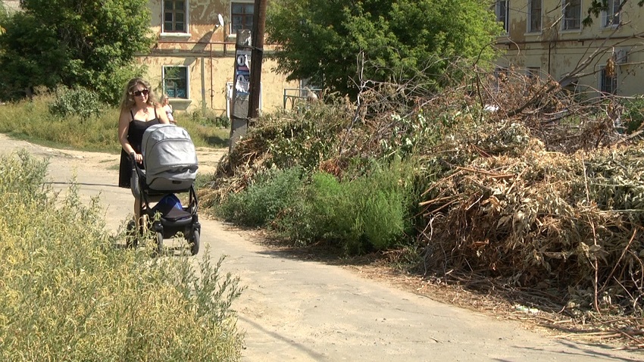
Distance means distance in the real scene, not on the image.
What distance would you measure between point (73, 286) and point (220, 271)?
399 cm

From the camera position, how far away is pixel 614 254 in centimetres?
709

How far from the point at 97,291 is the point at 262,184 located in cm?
732

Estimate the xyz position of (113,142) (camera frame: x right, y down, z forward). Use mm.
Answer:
(-5991, -1098, 22859)

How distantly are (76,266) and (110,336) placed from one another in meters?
1.09

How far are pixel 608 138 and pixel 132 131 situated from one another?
5.68 meters

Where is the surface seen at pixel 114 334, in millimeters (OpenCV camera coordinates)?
(-1046, 774, 4020)

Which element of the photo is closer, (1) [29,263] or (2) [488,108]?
(1) [29,263]

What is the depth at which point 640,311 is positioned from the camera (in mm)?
6617

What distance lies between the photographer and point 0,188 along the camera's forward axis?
7.72 m

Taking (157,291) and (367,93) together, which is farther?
(367,93)

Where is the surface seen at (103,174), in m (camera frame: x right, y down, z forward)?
(-4.68, -0.14, 17.06)

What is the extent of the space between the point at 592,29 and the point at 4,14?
24.1 metres

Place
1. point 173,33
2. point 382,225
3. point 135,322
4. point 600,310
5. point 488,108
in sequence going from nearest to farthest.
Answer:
point 135,322
point 600,310
point 382,225
point 488,108
point 173,33

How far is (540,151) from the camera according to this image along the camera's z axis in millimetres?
8906

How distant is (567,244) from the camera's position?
287 inches

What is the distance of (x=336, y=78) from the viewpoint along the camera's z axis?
68.9 feet

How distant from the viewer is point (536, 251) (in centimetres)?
736

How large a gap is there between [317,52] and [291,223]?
11.5 m

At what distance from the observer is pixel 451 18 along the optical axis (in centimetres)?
1988

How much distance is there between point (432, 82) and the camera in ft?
39.2

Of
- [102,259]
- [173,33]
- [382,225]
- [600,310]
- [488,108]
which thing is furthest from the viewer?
[173,33]

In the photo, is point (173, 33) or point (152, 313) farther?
point (173, 33)
